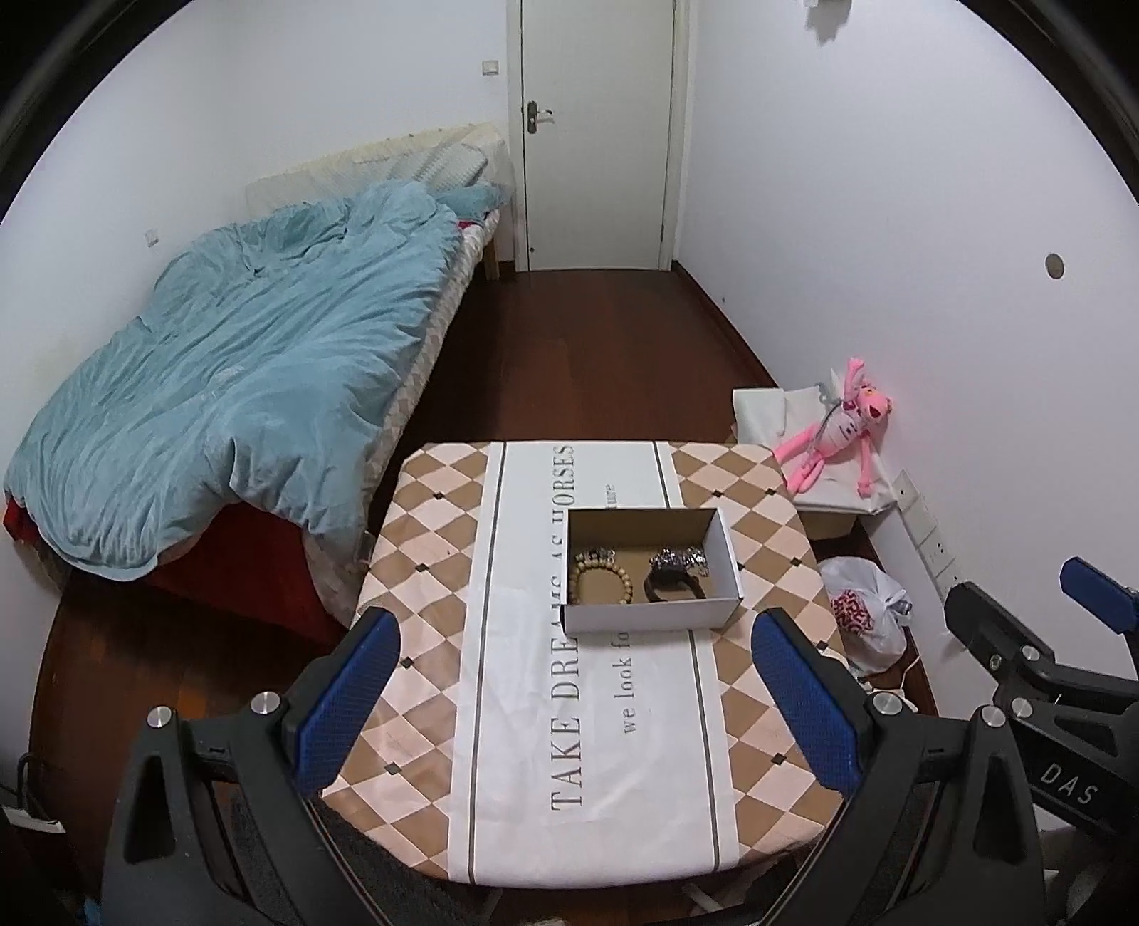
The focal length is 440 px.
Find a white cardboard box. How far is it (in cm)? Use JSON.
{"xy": [634, 532], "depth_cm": 50.7}
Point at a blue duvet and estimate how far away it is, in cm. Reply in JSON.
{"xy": [267, 413], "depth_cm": 47.3}
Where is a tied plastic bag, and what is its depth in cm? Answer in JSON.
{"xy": [872, 605], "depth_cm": 71.7}
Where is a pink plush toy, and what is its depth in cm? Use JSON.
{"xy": [863, 407], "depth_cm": 84.3}
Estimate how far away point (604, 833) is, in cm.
30.4
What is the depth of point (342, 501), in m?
0.514
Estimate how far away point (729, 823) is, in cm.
30.1
